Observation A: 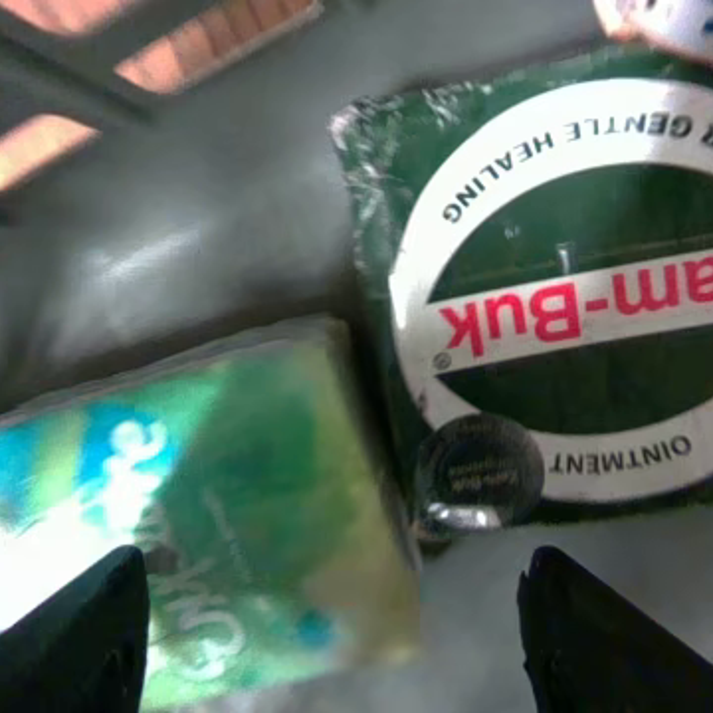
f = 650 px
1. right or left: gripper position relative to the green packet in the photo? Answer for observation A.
left
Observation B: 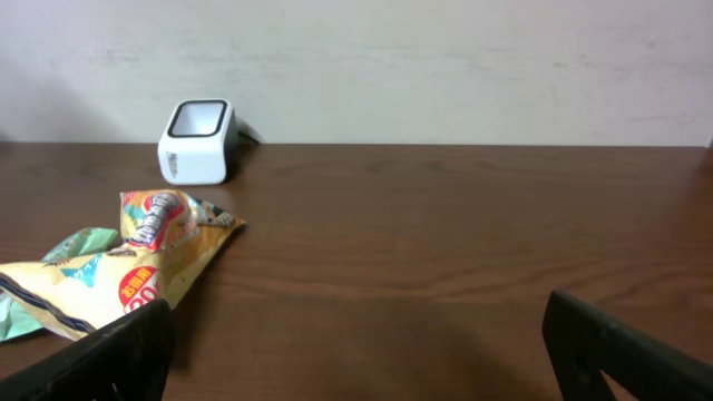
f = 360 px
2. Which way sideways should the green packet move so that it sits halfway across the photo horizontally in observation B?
right
